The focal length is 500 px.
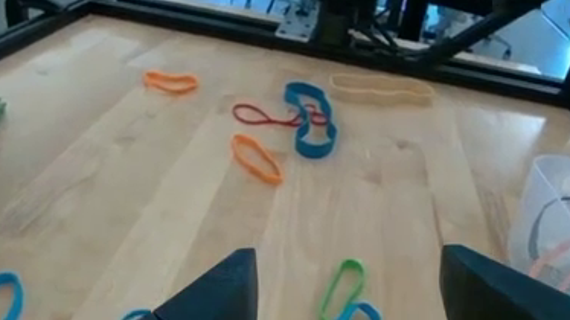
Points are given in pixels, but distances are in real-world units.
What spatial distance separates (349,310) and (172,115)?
0.942 ft

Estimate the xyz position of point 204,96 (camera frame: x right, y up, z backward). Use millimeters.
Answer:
(-89, 70, -555)

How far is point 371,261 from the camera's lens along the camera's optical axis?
362 mm

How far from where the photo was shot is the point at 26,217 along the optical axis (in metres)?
0.351

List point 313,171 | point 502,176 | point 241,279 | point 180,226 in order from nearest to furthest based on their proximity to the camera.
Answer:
point 241,279
point 180,226
point 313,171
point 502,176

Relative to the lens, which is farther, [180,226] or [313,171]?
[313,171]

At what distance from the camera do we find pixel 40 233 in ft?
1.107

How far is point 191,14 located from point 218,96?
10.45 inches

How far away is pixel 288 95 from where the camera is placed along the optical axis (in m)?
0.583

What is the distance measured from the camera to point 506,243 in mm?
406

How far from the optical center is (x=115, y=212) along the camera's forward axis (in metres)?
0.369

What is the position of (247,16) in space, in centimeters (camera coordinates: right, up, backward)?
(-5.8, 22.6, -78.8)

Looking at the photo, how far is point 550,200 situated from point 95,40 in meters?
0.559

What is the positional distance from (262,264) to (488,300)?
0.272m

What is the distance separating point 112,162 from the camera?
422mm

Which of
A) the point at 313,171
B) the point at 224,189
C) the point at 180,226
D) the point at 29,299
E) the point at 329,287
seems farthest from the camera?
the point at 313,171

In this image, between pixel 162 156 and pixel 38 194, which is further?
pixel 162 156

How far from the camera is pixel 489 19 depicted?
67.7cm

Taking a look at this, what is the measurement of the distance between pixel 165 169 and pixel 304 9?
1.603 ft

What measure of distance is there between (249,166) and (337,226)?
10.2 centimetres

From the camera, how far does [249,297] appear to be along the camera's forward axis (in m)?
0.091

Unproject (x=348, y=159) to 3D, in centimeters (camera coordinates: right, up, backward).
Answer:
(6.2, 0.1, -48.6)

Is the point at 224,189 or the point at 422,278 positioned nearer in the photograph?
the point at 422,278
